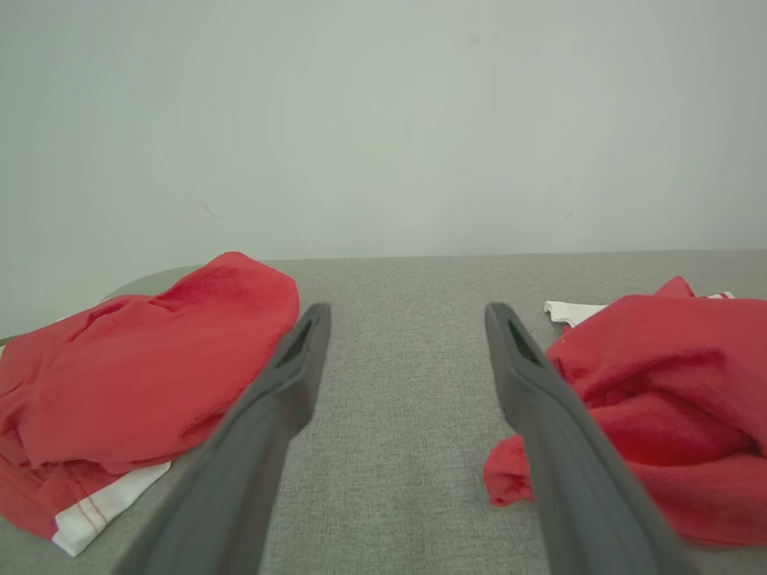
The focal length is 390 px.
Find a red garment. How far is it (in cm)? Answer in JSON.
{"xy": [745, 394], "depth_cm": 16.6}
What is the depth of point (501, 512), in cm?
19.0
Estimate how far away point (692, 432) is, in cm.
17.6
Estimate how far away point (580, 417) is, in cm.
7.0
